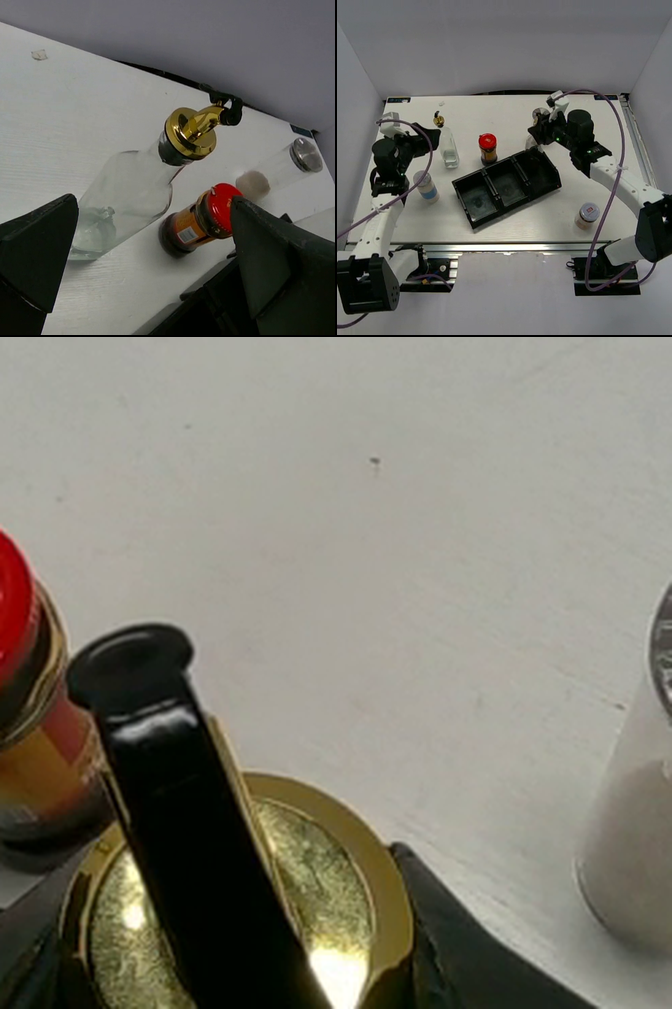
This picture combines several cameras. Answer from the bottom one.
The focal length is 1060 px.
Query: What is the depth value of the surface at column 306, row 686?
[A] 155.6 centimeters
[B] 21.8 centimeters
[C] 80.8 centimeters
[D] 42.0 centimeters
Result: D
Query: The surface at column 657, row 408 is it farther from camera than the surface at column 289, row 802?
[A] No
[B] Yes
Result: B
Query: Give me the depth of the surface at column 266, row 491.
[A] 67.8 centimeters
[B] 98.4 centimeters
[C] 46.8 centimeters
Result: C
